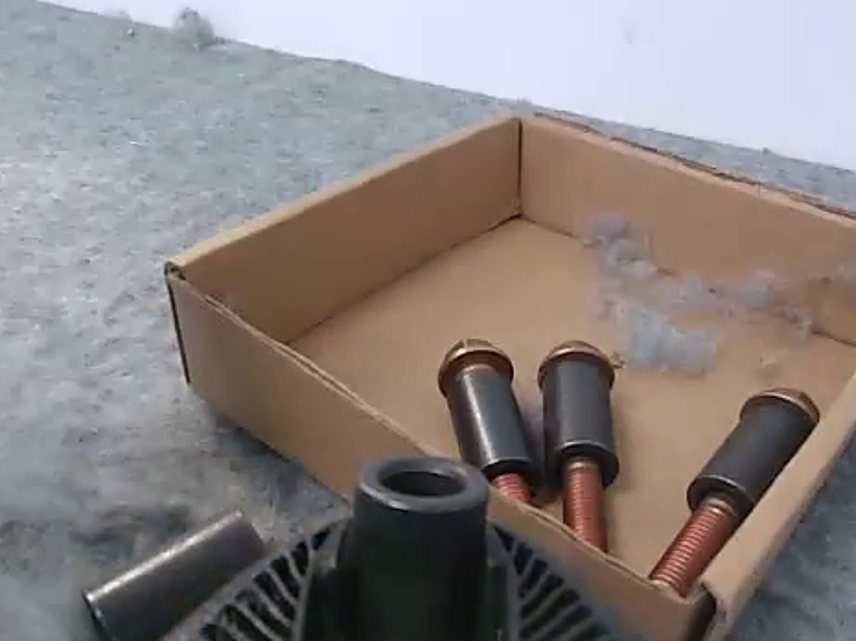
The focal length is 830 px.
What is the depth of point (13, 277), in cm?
27.2
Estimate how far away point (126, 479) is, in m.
0.206
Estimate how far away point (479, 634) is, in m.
0.114
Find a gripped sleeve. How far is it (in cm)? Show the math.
Pixel: (411, 627)
Endpoints: (336, 595), (487, 594)
Apparent span = √((487 - 336)² + (595 - 594)²) = 151 px
True span ≈ 2.0 cm
Distance from the camera = focal length · true span / apparent span = 830 · 2.0 / 151 = 11.0 cm
